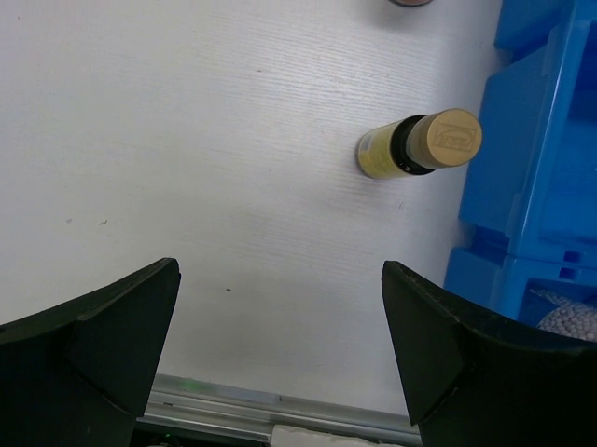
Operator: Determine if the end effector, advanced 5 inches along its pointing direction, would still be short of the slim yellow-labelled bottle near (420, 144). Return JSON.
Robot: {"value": false}
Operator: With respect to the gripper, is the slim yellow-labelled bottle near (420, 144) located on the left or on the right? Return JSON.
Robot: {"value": "right"}
